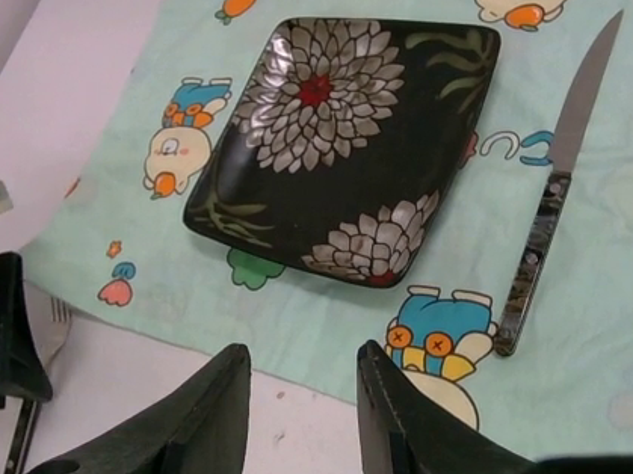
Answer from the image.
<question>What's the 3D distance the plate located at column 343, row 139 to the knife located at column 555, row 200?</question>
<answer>The distance separating the plate located at column 343, row 139 and the knife located at column 555, row 200 is roughly 6.1 inches.</answer>
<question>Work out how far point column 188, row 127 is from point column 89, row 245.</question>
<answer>distance from point column 188, row 127 to point column 89, row 245 is roughly 5.3 inches</answer>
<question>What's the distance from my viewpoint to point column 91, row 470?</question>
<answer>Relative to the camera, point column 91, row 470 sits at a depth of 2.8 inches.</answer>
